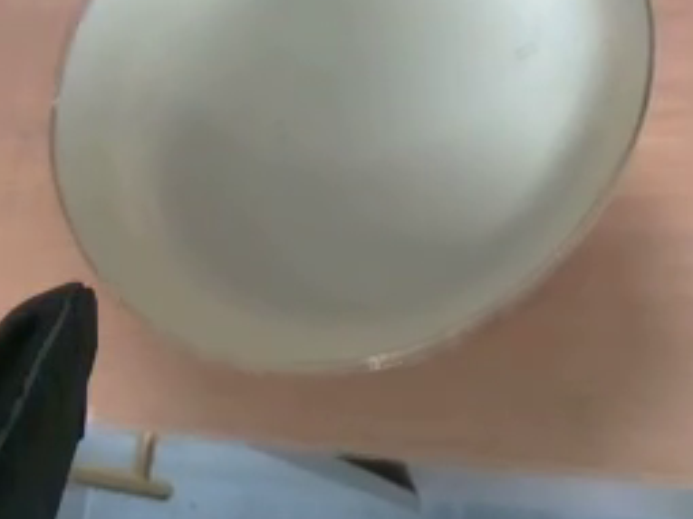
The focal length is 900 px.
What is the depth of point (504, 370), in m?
0.203
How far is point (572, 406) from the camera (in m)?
0.197
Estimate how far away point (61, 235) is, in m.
0.248
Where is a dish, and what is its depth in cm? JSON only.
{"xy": [357, 107], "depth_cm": 24.0}
